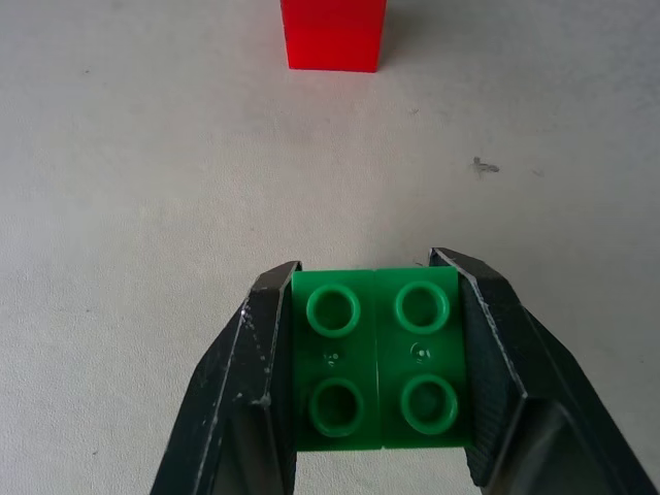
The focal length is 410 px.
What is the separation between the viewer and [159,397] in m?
0.112

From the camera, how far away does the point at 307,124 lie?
135mm

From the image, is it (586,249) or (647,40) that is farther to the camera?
(647,40)

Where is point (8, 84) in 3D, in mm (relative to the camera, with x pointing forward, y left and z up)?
(140, 113, 58)

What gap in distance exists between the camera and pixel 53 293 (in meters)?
0.121

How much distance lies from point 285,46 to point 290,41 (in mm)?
10

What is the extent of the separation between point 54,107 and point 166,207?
5.7 centimetres

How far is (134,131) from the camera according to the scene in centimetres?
13.5

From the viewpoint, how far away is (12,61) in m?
0.143

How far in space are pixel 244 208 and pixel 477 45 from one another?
100 millimetres

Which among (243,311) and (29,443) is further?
(29,443)

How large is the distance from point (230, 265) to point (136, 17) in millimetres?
103

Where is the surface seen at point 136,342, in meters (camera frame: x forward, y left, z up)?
(0.117, 0.056, -0.027)

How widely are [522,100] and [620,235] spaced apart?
5.4 centimetres

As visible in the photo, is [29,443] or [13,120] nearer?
[29,443]

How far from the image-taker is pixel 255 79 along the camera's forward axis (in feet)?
0.458

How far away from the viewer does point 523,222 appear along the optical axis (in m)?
0.125

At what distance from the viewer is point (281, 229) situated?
12.5cm

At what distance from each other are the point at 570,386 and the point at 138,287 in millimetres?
112

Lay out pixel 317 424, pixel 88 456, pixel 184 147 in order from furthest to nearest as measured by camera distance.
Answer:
pixel 184 147 → pixel 88 456 → pixel 317 424

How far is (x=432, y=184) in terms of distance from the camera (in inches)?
5.07

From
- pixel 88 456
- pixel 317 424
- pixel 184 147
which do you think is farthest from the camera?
pixel 184 147

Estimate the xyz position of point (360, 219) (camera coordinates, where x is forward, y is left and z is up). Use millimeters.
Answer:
(126, -10, 9)
